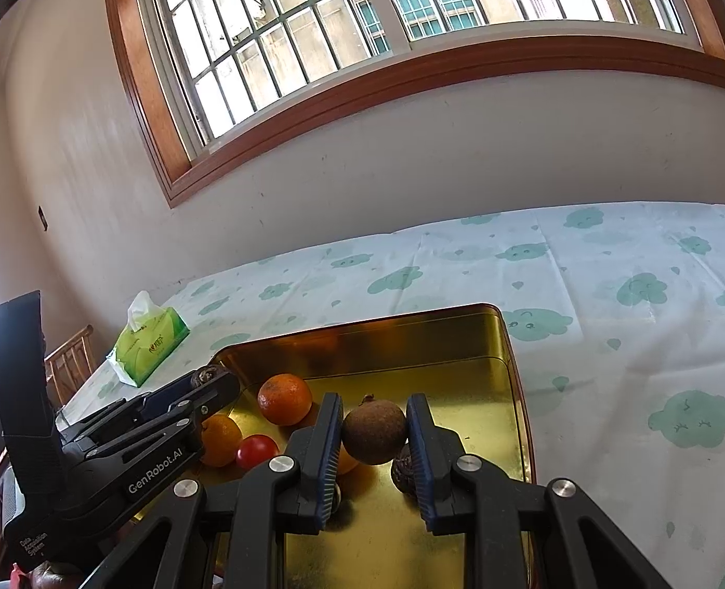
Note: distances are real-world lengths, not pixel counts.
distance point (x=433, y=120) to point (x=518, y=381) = 52 centimetres
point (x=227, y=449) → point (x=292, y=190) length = 60 centimetres
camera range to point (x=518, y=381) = 13 centimetres
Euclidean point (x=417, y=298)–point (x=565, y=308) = 15 centimetres
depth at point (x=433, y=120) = 50 centimetres
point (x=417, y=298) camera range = 33 centimetres
